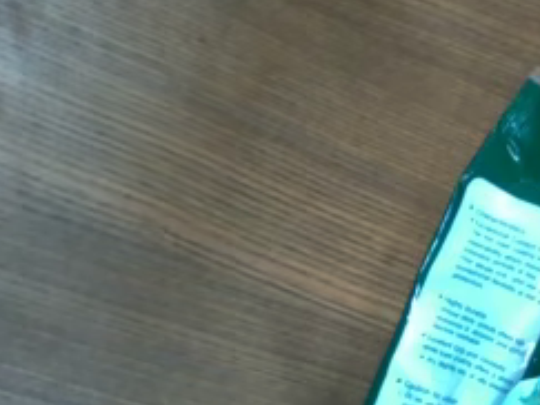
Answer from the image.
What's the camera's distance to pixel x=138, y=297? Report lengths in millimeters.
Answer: 270 millimeters.
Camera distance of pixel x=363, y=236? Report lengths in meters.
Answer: 0.271 meters.
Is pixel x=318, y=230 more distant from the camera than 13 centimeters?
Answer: Yes.
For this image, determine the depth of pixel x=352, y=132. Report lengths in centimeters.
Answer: 27.0 centimeters.
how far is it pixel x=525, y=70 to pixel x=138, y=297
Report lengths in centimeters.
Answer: 16.9 centimeters.
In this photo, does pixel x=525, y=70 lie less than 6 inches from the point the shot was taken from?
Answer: No.
